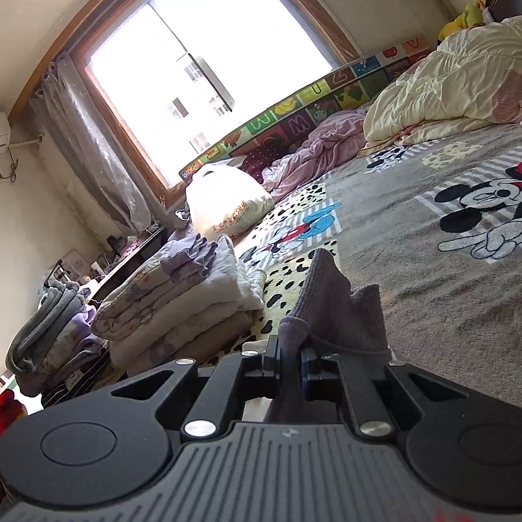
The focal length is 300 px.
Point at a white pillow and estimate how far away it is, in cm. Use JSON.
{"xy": [228, 202], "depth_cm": 112.8}
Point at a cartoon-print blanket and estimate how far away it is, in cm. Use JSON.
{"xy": [482, 234], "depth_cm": 32.5}
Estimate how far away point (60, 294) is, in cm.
47.3
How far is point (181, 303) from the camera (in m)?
0.446
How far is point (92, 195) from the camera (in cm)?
176.8
